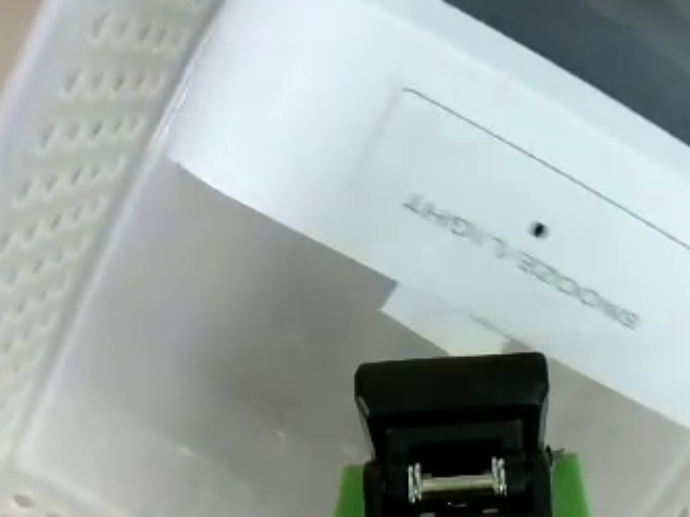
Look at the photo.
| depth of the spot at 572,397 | 214 millimeters |
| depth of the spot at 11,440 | 218 millimeters |
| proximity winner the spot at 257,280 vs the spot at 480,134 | the spot at 480,134 |
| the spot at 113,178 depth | 191 millimeters |
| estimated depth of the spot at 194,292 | 212 millimeters |
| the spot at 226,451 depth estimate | 223 millimeters |
